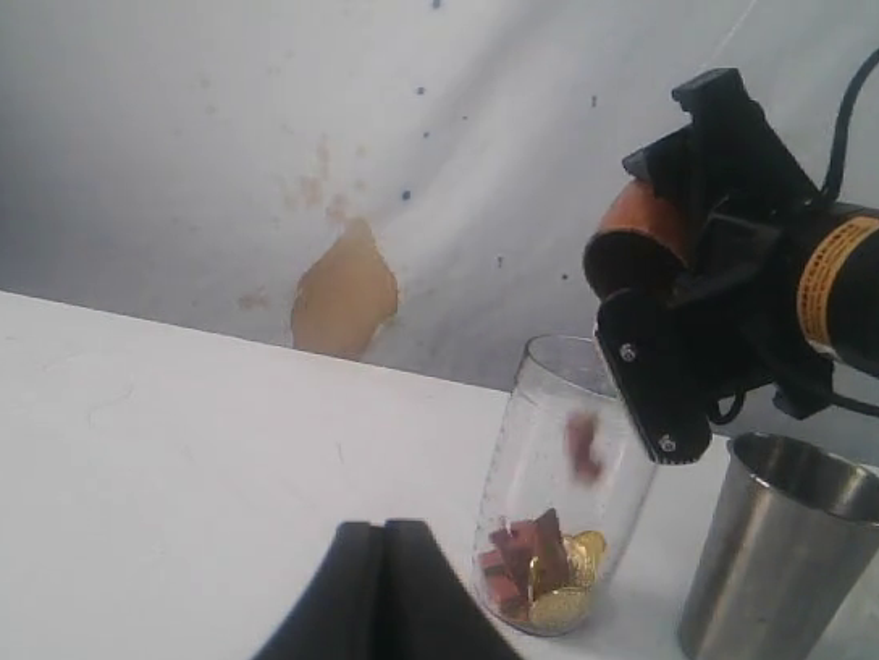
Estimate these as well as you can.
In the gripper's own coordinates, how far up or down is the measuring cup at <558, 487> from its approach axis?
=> For the arm to point straight at the measuring cup at <558, 487>, its up/down shift in gripper coordinates is 0.131 m down.
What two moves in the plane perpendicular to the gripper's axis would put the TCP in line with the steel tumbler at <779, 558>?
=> The alignment correction needed for the steel tumbler at <779, 558> in the gripper's frame is 0.200 m right and 0.162 m down.
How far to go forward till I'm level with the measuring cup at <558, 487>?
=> 0.248 m more.
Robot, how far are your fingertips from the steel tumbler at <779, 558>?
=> Around 0.348 m, I'd say.
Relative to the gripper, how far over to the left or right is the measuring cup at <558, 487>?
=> 0.092 m right to line up with the measuring cup at <558, 487>.
